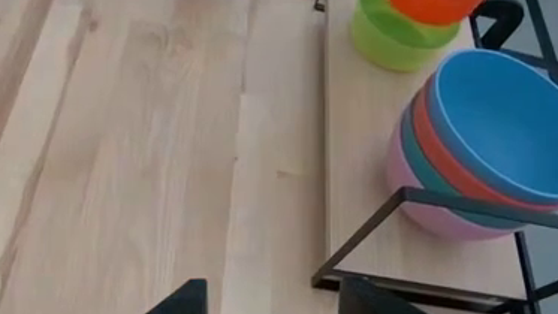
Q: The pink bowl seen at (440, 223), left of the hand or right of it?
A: right
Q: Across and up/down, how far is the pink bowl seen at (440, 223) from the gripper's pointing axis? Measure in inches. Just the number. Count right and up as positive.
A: [6.9, -3.8]
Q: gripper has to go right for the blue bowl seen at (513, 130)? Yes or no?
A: yes
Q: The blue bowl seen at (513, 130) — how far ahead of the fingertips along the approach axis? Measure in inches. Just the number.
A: 13.3
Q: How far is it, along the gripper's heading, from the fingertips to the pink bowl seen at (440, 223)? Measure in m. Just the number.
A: 0.290
